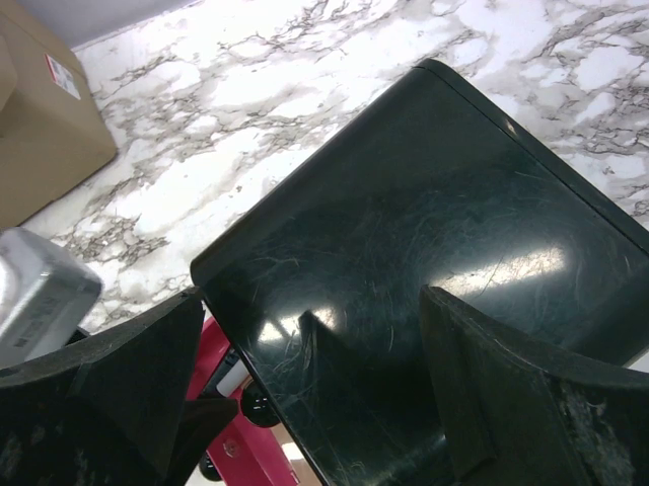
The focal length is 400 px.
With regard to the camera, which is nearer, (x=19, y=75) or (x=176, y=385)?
(x=176, y=385)

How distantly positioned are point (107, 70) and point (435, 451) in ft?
2.014

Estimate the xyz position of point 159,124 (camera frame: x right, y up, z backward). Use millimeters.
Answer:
(-213, 155, -502)

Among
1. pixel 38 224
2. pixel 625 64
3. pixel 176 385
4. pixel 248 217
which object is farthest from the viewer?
pixel 38 224

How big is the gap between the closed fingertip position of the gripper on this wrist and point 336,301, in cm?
5.6

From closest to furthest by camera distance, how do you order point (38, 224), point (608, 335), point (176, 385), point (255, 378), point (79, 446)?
point (79, 446)
point (176, 385)
point (608, 335)
point (255, 378)
point (38, 224)

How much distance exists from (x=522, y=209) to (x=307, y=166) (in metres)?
0.118

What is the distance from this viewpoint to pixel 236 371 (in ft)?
1.005

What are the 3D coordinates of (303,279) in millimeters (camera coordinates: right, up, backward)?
(-13, -18, -211)

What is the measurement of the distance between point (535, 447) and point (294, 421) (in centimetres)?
14.8

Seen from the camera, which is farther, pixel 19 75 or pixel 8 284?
pixel 19 75

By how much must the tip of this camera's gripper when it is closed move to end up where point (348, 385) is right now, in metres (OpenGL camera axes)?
(0.016, -0.049, -0.044)

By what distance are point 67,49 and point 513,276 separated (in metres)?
0.637

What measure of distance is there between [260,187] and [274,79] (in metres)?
0.137

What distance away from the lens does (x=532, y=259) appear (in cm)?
18.2

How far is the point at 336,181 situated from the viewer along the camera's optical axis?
0.717 ft

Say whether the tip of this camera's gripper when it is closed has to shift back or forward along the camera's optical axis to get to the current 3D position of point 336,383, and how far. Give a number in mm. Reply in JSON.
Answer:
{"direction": "forward", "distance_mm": 46}

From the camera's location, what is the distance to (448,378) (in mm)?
116

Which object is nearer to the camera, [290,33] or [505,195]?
[505,195]

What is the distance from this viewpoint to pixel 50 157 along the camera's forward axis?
444 millimetres

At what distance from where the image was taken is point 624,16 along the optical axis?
1.253 ft

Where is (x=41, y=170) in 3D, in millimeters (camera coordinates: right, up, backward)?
(-332, 87, -454)

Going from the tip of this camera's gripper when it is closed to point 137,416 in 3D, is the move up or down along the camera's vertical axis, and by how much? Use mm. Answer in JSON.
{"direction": "down", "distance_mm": 23}

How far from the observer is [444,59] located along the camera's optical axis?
0.421 meters

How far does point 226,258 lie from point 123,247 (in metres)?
0.310

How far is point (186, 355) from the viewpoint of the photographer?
130 millimetres

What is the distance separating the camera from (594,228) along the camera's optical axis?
178 millimetres
